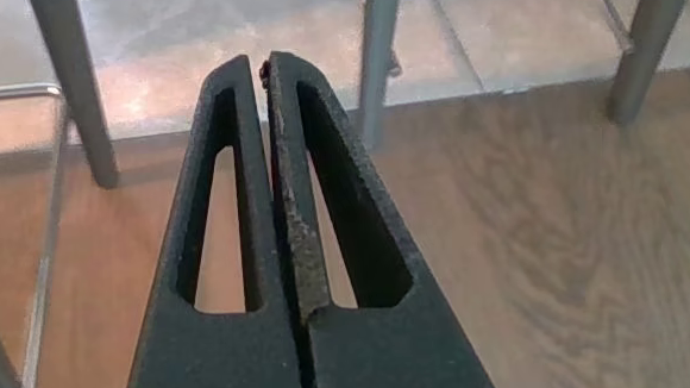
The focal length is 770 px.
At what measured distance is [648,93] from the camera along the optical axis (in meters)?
1.18

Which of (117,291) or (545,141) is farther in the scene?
(545,141)

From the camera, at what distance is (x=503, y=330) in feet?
3.05

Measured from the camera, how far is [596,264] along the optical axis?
0.99 metres

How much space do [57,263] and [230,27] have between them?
49.1 cm

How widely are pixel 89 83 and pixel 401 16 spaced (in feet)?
1.97

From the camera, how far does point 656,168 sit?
1089mm

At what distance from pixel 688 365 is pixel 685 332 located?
4.0cm

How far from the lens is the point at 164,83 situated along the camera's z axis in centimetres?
113.1

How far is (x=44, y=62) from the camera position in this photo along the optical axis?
1.14 meters

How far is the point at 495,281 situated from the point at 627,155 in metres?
0.28

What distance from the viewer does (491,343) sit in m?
0.92

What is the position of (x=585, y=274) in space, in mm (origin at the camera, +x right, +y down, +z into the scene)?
(280, 91, 983)

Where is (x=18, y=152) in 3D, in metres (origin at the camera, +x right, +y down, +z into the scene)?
(-0.455, -0.055, 1.023)

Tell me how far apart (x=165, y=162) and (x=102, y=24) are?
327mm

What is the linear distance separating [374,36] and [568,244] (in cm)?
34.9

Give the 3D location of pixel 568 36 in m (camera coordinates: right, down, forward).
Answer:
(0.343, -0.248, 1.244)

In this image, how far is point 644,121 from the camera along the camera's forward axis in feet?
3.74

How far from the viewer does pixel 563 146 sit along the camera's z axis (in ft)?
3.62

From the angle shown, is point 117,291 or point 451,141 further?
point 451,141
